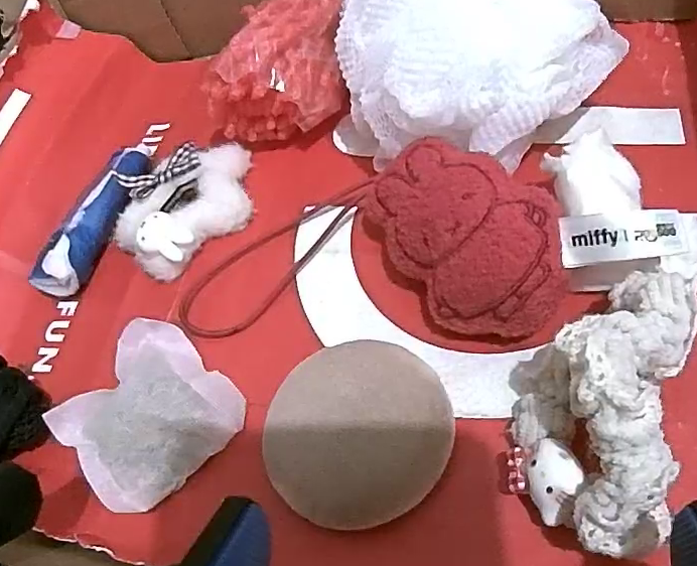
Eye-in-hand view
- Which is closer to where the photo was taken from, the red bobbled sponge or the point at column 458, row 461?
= point at column 458, row 461
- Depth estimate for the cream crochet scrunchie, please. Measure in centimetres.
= 11.3
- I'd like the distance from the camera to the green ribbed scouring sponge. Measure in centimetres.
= no green ribbed scouring sponge visible
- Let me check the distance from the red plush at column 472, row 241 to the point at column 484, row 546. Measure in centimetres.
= 7.9
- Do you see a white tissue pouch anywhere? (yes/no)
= yes
